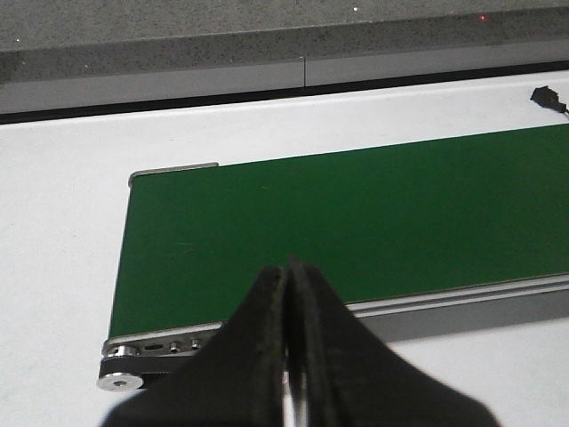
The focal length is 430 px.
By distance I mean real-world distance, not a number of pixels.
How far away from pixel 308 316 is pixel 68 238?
1.324 feet

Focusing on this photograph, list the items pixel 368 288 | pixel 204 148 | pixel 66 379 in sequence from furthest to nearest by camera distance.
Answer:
1. pixel 204 148
2. pixel 66 379
3. pixel 368 288

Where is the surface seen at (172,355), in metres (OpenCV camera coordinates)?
(-0.075, 0.108, 0.294)

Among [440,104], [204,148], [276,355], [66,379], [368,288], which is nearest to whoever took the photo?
[276,355]

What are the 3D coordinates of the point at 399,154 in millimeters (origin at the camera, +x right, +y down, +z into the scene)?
(103, -36, 394)

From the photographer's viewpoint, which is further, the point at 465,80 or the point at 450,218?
the point at 465,80

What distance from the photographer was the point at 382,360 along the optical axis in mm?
72

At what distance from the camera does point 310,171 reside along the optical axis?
1.264ft

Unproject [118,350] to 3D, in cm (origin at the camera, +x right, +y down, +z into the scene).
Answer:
(-10.7, 10.1, 28.3)

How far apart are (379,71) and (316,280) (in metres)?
0.506

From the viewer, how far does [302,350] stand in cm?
9.3

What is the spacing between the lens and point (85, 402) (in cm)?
32.8

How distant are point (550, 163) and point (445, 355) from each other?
18.7 centimetres

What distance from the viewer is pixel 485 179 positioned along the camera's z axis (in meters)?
0.369

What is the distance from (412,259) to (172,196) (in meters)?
0.201

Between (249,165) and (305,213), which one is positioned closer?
(305,213)

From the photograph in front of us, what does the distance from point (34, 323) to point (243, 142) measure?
0.906ft

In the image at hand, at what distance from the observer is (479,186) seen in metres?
0.365

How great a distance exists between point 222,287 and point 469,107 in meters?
0.399

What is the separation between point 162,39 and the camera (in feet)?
1.634

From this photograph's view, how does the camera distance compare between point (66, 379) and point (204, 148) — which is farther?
point (204, 148)

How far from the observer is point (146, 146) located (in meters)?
0.519

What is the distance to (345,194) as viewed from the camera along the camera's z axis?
14.40 inches
